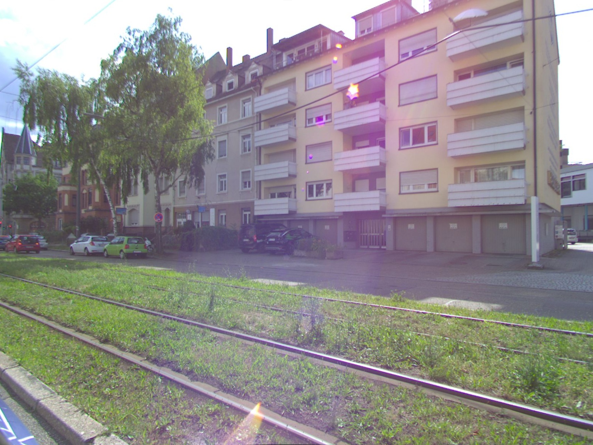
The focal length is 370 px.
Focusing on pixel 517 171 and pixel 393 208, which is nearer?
pixel 517 171

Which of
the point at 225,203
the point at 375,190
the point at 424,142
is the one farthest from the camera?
the point at 225,203

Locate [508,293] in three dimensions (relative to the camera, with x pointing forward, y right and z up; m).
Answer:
(9.58, 5.44, -1.78)

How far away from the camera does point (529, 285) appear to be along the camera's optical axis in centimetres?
1111

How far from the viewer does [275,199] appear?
29367 millimetres

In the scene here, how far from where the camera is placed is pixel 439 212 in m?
22.3

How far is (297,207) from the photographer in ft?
96.0

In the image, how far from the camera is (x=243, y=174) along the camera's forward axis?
33436mm

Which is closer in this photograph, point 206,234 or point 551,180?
point 551,180

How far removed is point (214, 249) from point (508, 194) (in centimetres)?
1954

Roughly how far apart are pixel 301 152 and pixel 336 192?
15.1 feet

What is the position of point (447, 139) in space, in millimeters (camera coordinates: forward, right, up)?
(22219, 8976, 4780)

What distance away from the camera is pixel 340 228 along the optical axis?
2666 cm

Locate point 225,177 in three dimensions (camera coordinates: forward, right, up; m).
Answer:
(34.61, -6.65, 4.14)

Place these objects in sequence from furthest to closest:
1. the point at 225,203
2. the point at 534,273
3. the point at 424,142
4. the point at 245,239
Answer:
the point at 225,203 > the point at 245,239 > the point at 424,142 > the point at 534,273

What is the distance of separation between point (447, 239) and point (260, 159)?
16698 mm

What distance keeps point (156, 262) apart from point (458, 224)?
18027 mm

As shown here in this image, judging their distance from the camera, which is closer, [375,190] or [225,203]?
[375,190]

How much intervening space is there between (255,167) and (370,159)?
1061cm

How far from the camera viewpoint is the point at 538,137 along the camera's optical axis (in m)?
19.4

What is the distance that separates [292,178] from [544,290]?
2109 centimetres

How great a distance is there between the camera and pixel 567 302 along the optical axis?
8224 millimetres

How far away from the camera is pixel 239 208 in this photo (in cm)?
3347
